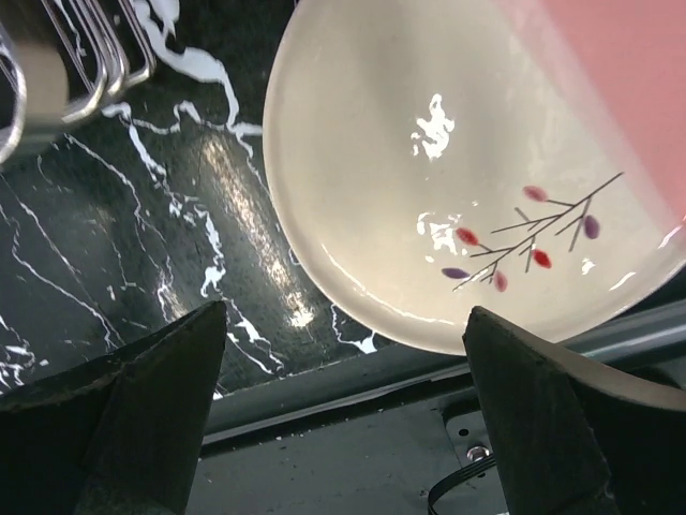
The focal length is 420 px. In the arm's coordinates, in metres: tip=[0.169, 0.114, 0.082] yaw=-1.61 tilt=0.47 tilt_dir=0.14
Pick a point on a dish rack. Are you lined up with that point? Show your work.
Dish rack: at (72, 54)
Spot straight below the gripper: (355, 246)
Error right in the image ≈ -0.127 m
Error up in the image ≈ 0.089 m
Image right, in the arm's axes = (cos(yaw), sin(yaw)) = (cos(-1.61), sin(-1.61)) = (-0.039, -0.999)
Image up, in the arm's axes = (-sin(yaw), cos(yaw)) = (0.999, -0.039)
Move = error right × image right + error up × image up = -0.127 × (-0.039, -0.999) + 0.089 × (0.999, -0.039) = (0.094, 0.123) m
New position = tip + move = (0.169, 0.114) + (0.094, 0.123) = (0.263, 0.237) m
Distance to move = √(0.094² + 0.123²) = 0.155 m
Lined up (within 0.02 m)? 0.155 ≥ 0.02, so no
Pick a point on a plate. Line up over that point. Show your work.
Plate: at (442, 188)
Spot straight below the gripper: (355, 246)
Error right in the image ≈ 0.041 m
Error up in the image ≈ 0.030 m
Image right, in the arm's axes = (cos(yaw), sin(yaw)) = (cos(-1.61), sin(-1.61)) = (-0.039, -0.999)
Image up, in the arm's axes = (-sin(yaw), cos(yaw)) = (0.999, -0.039)
Move = error right × image right + error up × image up = 0.041 × (-0.039, -0.999) + 0.030 × (0.999, -0.039) = (0.028, -0.042) m
New position = tip + move = (0.169, 0.114) + (0.028, -0.042) = (0.197, 0.072) m
Distance to move = √(0.028² + (-0.042)²) = 0.050 m
Lined up before the move (within 0.02 m)? 0.050 ≥ 0.02, so no
